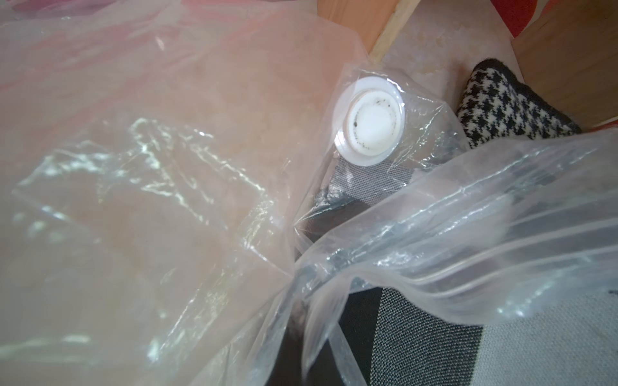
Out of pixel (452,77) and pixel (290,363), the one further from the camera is pixel (452,77).
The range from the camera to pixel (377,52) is 16.9 cm.
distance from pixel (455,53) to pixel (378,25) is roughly 30.4 cm
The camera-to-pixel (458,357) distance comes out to 14.4 cm.
